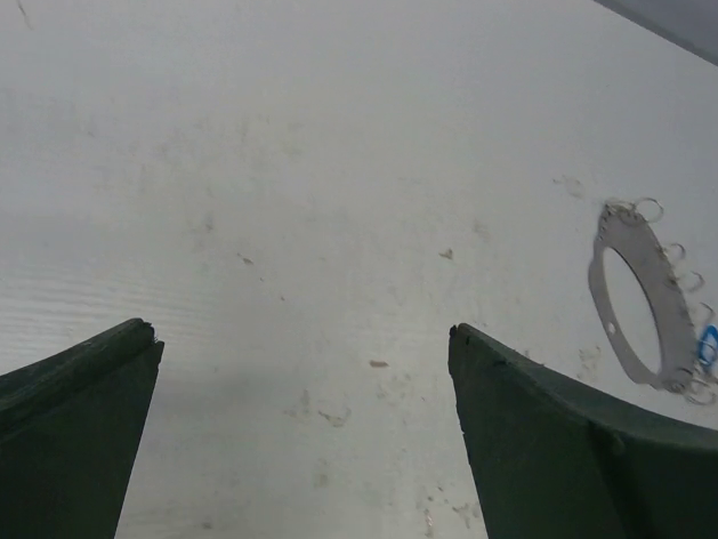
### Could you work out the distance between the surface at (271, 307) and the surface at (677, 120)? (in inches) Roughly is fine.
Approximately 20in

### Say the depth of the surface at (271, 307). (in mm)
Approximately 264mm

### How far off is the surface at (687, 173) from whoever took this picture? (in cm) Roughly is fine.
Approximately 53cm

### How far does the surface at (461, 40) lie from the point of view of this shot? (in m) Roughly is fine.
Approximately 0.39m

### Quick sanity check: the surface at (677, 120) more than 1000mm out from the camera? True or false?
False

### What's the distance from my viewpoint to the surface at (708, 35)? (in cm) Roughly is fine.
Approximately 62cm

